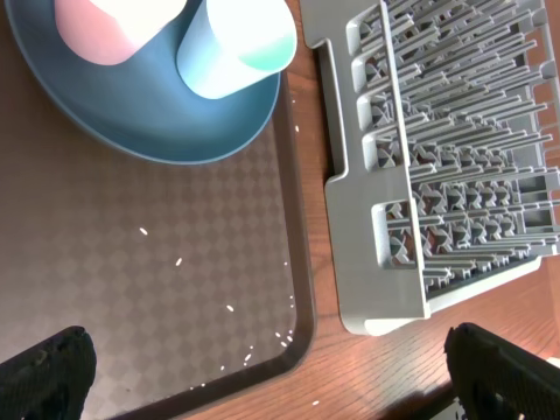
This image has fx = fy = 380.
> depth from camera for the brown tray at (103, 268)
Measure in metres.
0.269 metres.
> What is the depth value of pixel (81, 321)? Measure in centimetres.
25.6 centimetres.
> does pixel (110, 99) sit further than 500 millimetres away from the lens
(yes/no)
No.
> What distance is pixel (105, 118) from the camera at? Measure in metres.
0.276 metres.
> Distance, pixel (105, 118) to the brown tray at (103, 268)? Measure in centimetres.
11.1 centimetres.
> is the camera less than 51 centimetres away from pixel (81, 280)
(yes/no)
Yes.
